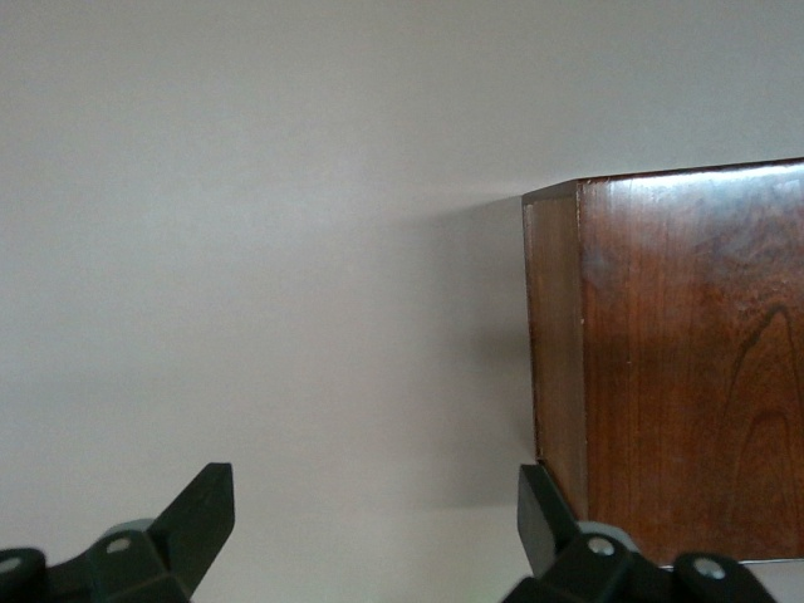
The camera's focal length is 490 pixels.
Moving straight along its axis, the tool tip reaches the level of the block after 23 centimeters.
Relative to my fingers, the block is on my right.
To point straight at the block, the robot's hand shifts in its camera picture up.
